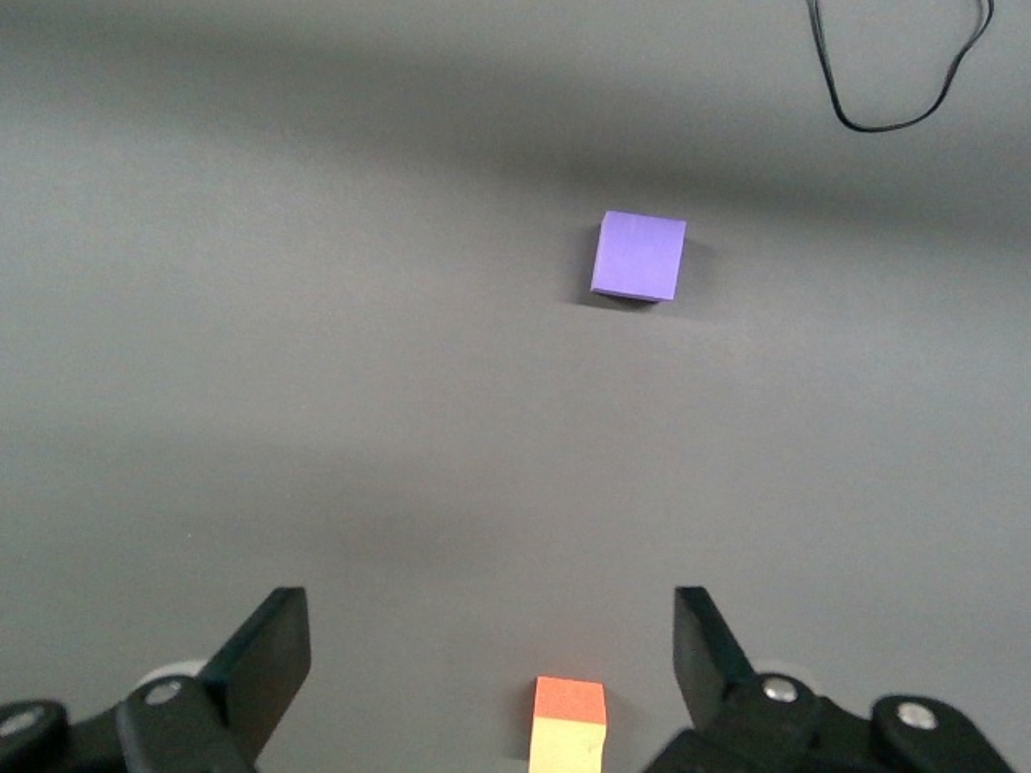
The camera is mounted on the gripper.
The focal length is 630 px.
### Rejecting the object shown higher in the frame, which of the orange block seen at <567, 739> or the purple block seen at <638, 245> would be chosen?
the orange block

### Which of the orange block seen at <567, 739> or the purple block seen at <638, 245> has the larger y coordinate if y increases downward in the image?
the orange block

